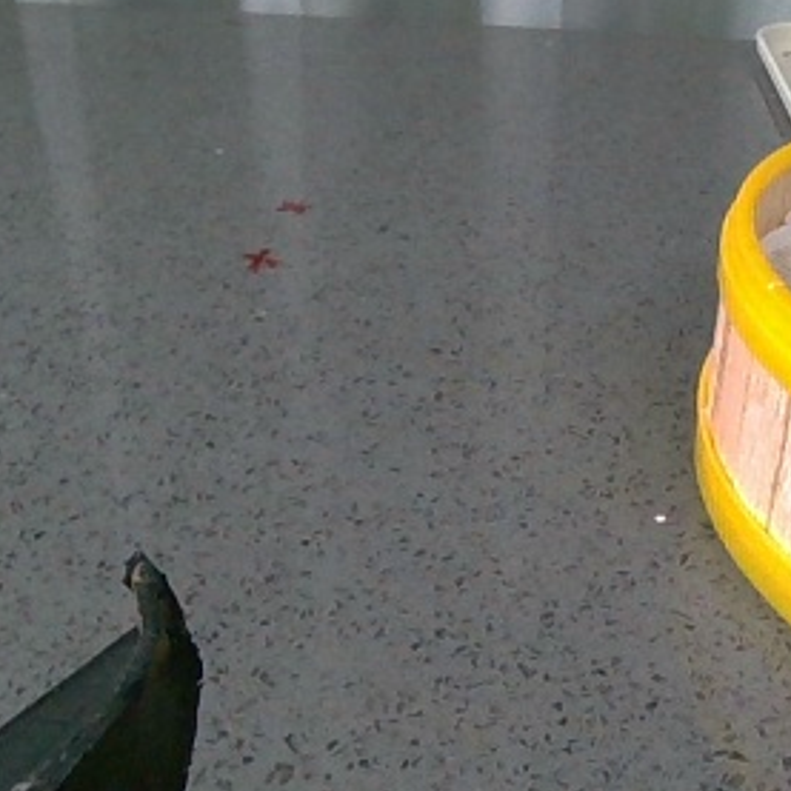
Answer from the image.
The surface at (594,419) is 0.0 cm above the tabletop.
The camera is 17.3 cm above the tabletop.
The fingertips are 10.1 cm off the tabletop.
